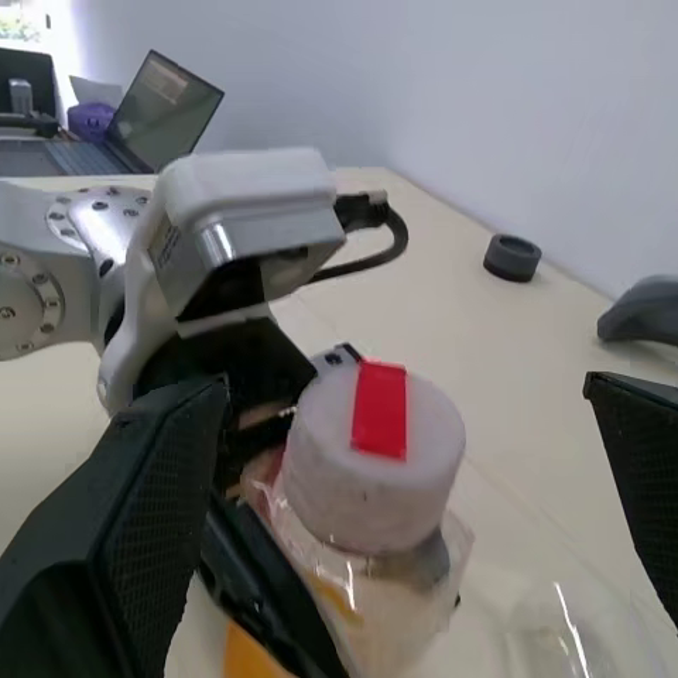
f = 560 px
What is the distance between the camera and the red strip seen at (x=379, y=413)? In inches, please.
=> ~4.4 inches
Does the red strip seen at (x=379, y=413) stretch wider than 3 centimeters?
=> nope
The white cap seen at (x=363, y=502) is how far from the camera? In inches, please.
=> ~4.1 inches
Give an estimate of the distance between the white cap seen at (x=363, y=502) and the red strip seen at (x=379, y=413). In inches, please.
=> ~0.7 inches
